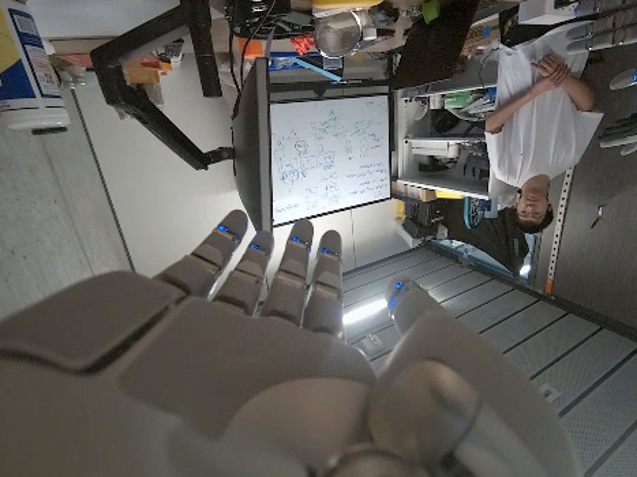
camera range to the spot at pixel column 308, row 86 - 212 centimeters
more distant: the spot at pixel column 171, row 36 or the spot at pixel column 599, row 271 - the spot at pixel column 599, row 271
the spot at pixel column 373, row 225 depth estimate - 289 centimeters
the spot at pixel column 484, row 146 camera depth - 207 centimeters
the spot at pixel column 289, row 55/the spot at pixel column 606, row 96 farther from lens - the spot at pixel column 606, row 96
